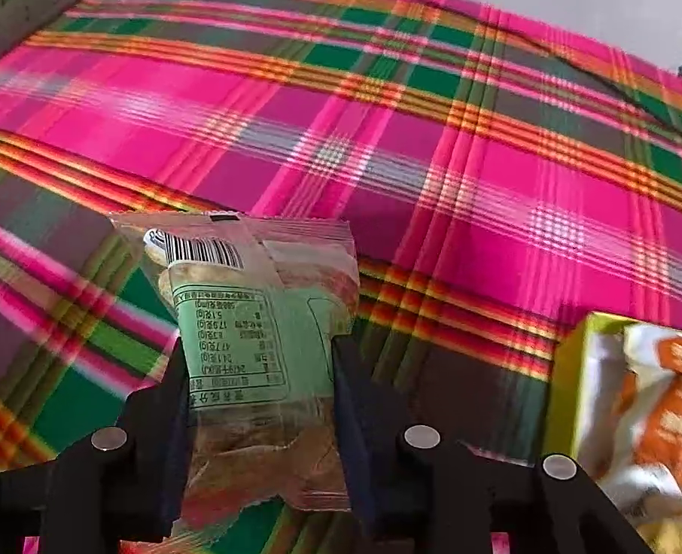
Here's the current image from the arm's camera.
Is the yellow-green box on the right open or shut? The box is open, with its contents showing.
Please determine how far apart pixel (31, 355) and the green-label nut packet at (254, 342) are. Roughly 14.1 centimeters.
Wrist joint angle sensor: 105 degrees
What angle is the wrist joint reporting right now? 105 degrees
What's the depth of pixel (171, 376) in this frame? 9.5 centimeters, roughly.
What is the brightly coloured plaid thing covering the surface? It is a checked cloth, mostly pink with green, orange and white stripes.
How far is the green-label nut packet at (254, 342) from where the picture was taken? Estimated at 10.7 centimeters.
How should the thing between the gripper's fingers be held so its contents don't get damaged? Gently, without squeezing hard
